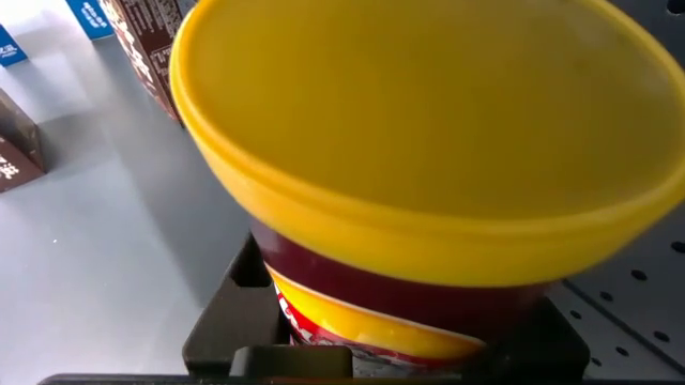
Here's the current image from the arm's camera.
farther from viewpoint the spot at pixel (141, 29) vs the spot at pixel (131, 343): The spot at pixel (141, 29)
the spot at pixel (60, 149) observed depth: 0.377 meters
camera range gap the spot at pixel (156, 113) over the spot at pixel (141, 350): 0.164 meters
